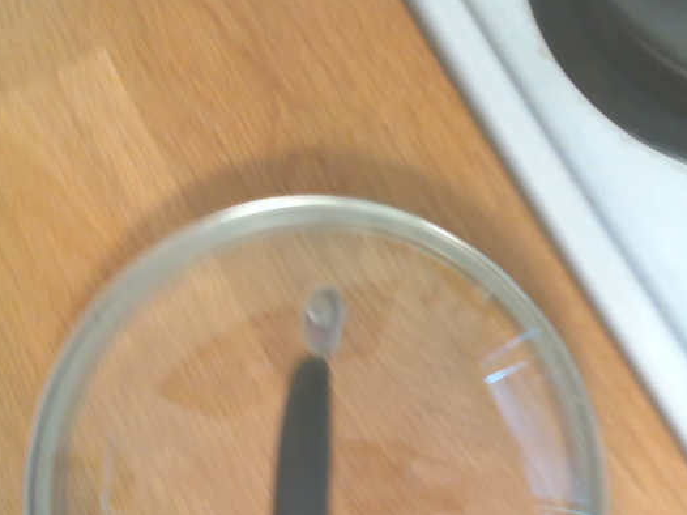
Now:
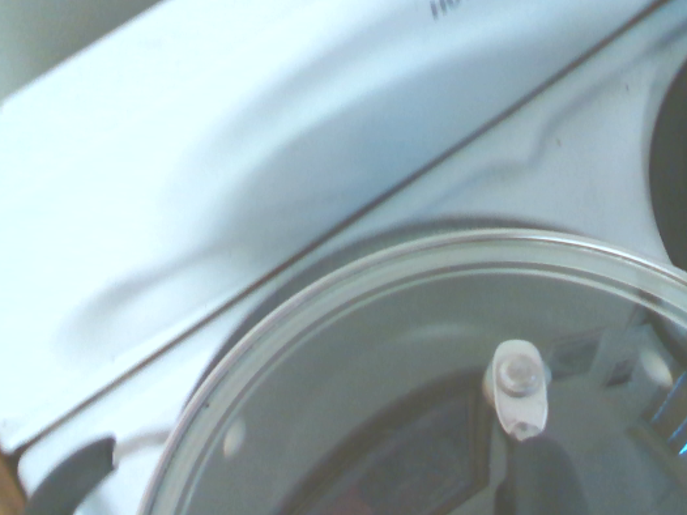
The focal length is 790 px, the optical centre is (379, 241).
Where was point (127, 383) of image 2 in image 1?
out of view
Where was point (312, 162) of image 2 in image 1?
out of view
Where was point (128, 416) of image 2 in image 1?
out of view
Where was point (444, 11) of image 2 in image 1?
out of view
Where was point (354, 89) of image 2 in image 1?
out of view
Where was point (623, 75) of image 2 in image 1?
out of view
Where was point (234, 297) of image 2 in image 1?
out of view
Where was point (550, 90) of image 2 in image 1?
out of view
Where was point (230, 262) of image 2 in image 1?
out of view
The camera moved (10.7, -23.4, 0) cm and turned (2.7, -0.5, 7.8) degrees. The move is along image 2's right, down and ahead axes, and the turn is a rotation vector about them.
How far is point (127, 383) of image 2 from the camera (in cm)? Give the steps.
In image 1: out of view, so can't triangulate
Estimated depth: about 35.7 cm
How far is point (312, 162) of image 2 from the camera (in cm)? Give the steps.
In image 1: out of view, so can't triangulate
Estimated depth: about 31.9 cm
